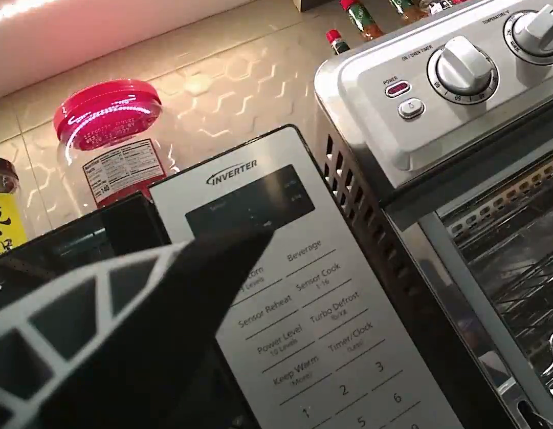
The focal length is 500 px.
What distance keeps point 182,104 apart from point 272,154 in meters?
0.47

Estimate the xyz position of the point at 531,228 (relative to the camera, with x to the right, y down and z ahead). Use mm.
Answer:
(174, 16, 326)

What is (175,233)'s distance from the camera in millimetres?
279

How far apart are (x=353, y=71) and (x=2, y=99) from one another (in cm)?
59.6

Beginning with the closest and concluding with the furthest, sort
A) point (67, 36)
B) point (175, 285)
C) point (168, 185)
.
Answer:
point (175, 285)
point (168, 185)
point (67, 36)

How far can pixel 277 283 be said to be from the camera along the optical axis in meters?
0.27

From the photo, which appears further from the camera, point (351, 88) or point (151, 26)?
point (151, 26)

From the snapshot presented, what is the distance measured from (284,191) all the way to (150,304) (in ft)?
0.66

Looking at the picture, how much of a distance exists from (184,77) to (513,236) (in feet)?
1.80

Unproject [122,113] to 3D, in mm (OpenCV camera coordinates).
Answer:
(-176, -110, 592)

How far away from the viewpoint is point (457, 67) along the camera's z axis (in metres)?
0.30

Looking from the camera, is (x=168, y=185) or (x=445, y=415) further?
(x=168, y=185)

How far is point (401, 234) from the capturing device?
313mm

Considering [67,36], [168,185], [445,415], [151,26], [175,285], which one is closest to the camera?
[175,285]

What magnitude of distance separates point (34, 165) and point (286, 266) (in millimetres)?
550

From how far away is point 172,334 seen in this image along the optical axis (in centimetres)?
9.1

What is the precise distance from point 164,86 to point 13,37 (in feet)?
0.66

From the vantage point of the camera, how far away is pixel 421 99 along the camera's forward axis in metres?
0.31

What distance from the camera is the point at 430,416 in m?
0.25

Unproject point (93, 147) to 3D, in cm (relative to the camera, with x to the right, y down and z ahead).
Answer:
(-20.9, -7.2, 60.3)

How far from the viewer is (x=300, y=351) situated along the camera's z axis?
0.26 meters

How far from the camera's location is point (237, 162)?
28.7 cm

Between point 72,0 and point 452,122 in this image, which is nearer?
point 452,122
